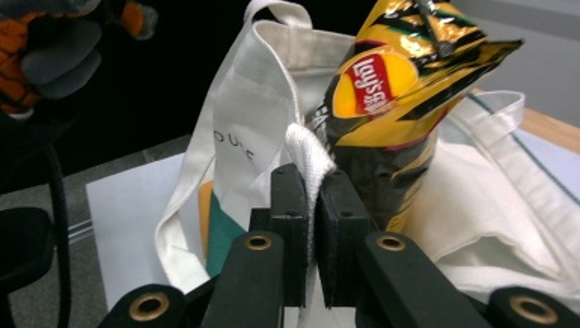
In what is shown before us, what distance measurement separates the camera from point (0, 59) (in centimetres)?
17.5

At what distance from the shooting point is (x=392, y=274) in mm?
61

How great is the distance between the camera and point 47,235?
26.1 centimetres

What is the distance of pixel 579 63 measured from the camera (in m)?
1.186

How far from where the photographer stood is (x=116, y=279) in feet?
0.894

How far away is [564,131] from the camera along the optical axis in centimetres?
44.5

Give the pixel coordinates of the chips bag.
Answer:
[389, 86]

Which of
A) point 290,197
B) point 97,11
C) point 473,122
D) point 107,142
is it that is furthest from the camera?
point 107,142

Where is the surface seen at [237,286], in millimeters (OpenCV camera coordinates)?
(-9, 22, 57)

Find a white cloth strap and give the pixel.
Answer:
(306, 151)

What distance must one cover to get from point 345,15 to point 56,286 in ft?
4.839

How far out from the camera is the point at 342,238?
0.250ft

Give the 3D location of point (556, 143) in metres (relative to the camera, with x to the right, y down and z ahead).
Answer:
(0.335, -0.026, 0.422)

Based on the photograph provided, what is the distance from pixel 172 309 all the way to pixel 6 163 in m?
0.222

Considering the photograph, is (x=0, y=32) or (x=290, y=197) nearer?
(x=290, y=197)

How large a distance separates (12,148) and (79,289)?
1018mm

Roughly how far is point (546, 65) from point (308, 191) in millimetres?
1563

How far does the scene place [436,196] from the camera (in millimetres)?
237

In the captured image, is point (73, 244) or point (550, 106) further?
point (550, 106)
